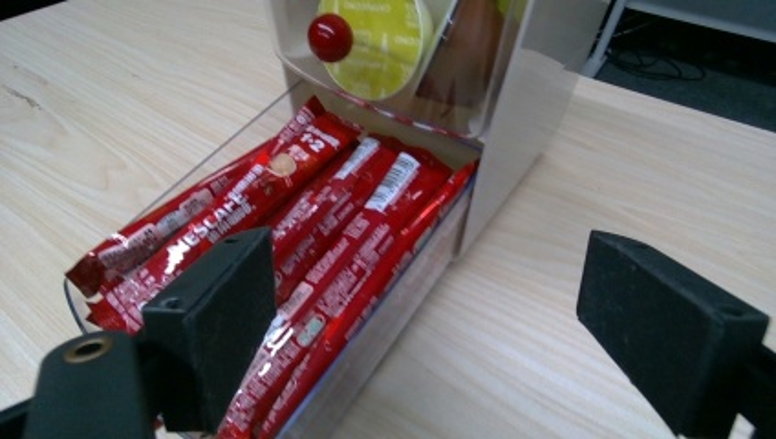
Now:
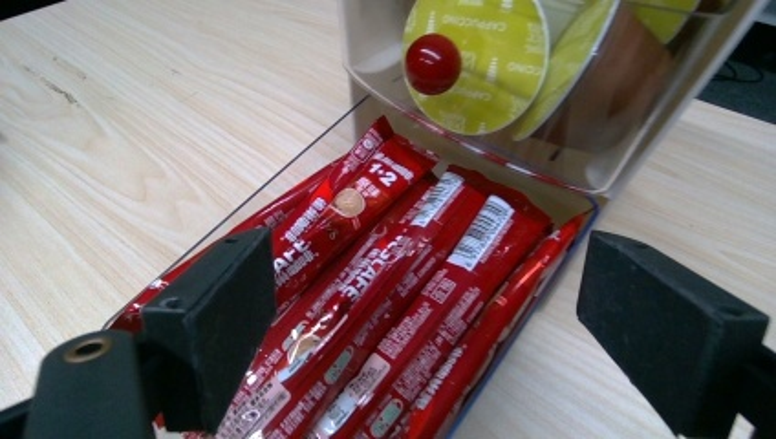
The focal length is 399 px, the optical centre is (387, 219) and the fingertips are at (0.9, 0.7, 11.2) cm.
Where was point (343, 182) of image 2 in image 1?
[278, 150]
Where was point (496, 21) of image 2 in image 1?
[383, 4]
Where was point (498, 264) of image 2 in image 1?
[405, 206]
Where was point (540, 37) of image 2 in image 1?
[415, 14]
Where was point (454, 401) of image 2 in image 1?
[363, 308]
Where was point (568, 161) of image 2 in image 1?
[456, 118]
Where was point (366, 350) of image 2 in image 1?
[295, 279]
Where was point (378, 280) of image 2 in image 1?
[304, 223]
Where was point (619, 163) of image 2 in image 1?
[486, 111]
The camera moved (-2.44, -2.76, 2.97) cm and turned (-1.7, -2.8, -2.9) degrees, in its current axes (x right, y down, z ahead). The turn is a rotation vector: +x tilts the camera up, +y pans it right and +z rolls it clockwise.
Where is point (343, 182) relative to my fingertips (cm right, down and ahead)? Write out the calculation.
In image 1: (278, 150)
Lens distortion: small
With the camera's turn undone = (278, 150) rotated by (1.7, 2.8, 2.9) degrees = (302, 134)
Disparity in y = 134 - 182 = -48 px
Pixels from centre = 134 - 219 = -85 px
Depth = (focal length * move down - pixels from centre * move ahead) / disparity = (399 * (-2.76) - (-85) * 2.97) / (-48) = (-1101.24 - (-252.45)) / (-48) = -848.79 / (-48) = 17.7 cm
Right of the camera = (x - centre x) * depth / focal length = (343 - 387) * 17.7 / 399 = -2.0 cm
Down from the camera = (y - centre y) * depth / focal length = (182 - 219) * 17.7 / 399 = -1.6 cm
Offset = (right, down, depth) - fingertips = (-2.0, -1.6, 17.7) - (0.9, 0.7, 11.2) = (-2.9, -2.3, 6.5) cm
If I closed now, would that point be between the fingertips? no
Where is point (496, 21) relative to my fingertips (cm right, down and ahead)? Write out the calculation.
In image 1: (383, 4)
Lens distortion: small
With the camera's turn undone = (383, 4) rotated by (1.7, 2.8, 2.9) degrees = (414, -11)
Disparity in x = 414 - 496 = -82 px
Pixels from centre = 414 - 387 = 27 px
Depth = (focal length * move right - pixels from centre * move ahead) / disparity = (399 * (-2.44) - 27 * 2.97) / (-82) = (-973.56 - 80.19) / (-82) = -1053.75 / (-82) = 12.9 cm
Right of the camera = (x - centre x) * depth / focal length = (496 - 387) * 12.9 / 399 = 3.5 cm
Down from the camera = (y - centre y) * depth / focal length = (21 - 219) * 12.9 / 399 = -6.4 cm
Offset = (right, down, depth) - fingertips = (3.5, -6.4, 12.9) - (0.9, 0.7, 11.2) = (2.6, -7.1, 1.7) cm
If I closed now, would that point be between the fingertips? no
